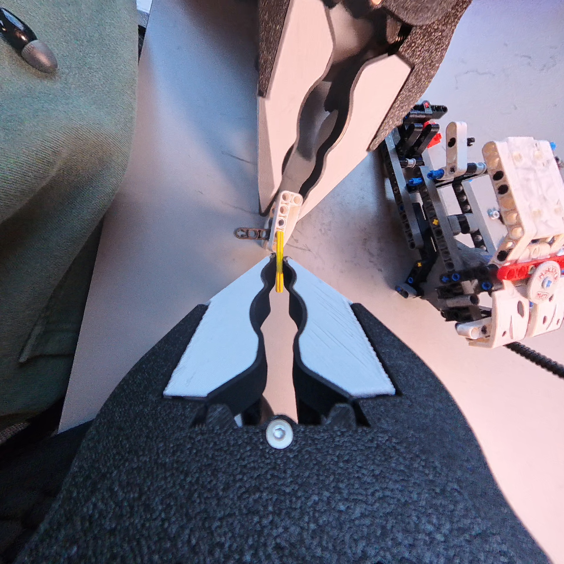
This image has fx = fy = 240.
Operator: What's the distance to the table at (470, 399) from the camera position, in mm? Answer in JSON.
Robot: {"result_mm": 209}
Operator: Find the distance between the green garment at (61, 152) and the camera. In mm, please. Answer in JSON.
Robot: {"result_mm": 111}
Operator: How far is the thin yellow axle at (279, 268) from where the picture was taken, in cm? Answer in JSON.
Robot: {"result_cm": 14.0}
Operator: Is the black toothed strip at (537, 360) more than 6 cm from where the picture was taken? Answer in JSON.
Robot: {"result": true}
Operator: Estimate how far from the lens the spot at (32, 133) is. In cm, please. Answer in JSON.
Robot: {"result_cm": 10.2}
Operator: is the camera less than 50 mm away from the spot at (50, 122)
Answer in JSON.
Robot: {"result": false}
